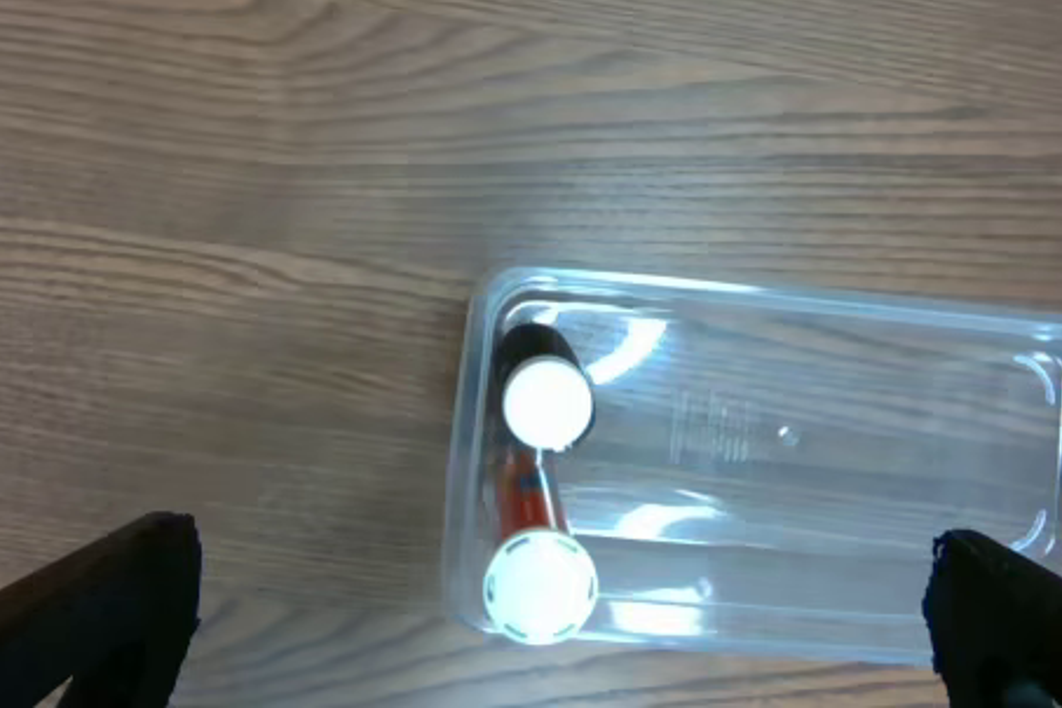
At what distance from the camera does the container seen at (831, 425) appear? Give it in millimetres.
379 mm
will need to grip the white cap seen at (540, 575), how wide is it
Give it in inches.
1.0 in
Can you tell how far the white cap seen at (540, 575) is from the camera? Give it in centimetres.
17.9 cm
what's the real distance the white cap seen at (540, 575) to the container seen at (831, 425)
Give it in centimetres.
24.3 cm
